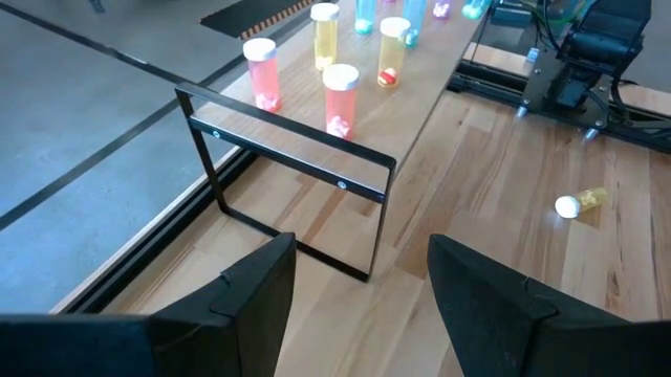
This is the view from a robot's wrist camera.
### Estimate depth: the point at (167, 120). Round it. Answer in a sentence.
The camera is 1.8 m from the point at (167, 120).

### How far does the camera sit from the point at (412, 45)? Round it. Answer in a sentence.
That's 0.4 m.

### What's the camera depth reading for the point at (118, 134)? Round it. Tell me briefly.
Estimated at 1.7 m.

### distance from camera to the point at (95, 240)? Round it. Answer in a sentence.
That's 1.3 m.

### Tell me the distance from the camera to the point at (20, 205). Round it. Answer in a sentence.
It's 1.4 m away.

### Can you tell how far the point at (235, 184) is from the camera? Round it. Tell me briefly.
Roughly 0.5 m.

